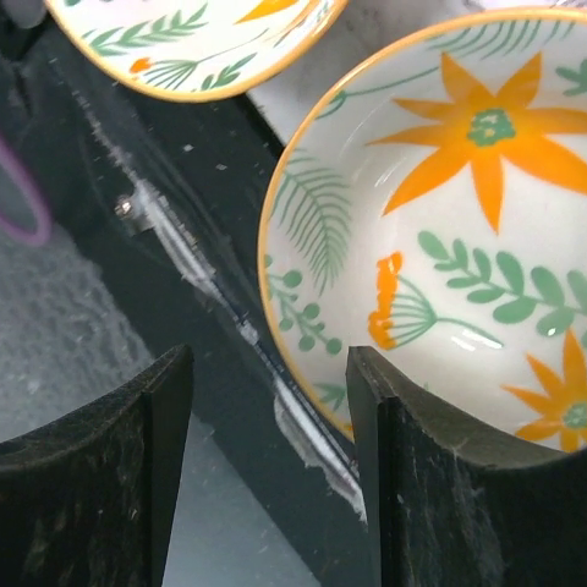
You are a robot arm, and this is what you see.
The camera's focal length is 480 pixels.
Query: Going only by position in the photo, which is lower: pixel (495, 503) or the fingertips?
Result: Pixel (495, 503).
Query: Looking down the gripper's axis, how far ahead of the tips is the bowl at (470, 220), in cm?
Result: About 3.4 centimeters.
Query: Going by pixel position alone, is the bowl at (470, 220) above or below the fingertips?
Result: Above.
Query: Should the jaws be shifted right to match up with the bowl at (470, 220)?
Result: Yes.
